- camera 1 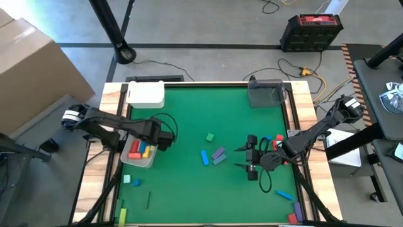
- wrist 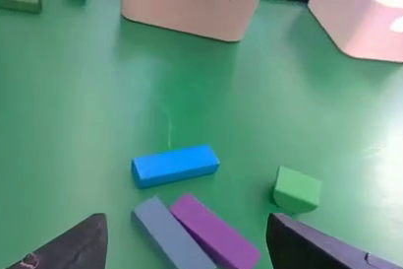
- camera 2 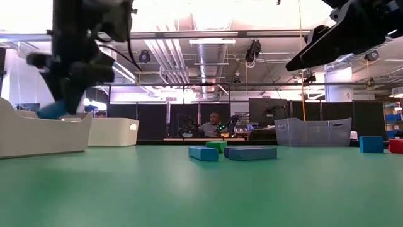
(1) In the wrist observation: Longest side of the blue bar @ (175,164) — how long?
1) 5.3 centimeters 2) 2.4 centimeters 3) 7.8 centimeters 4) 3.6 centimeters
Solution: 3) 7.8 centimeters
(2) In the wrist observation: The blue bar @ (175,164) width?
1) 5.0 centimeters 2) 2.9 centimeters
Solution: 2) 2.9 centimeters
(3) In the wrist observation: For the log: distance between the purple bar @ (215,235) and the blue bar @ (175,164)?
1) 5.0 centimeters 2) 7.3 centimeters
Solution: 2) 7.3 centimeters
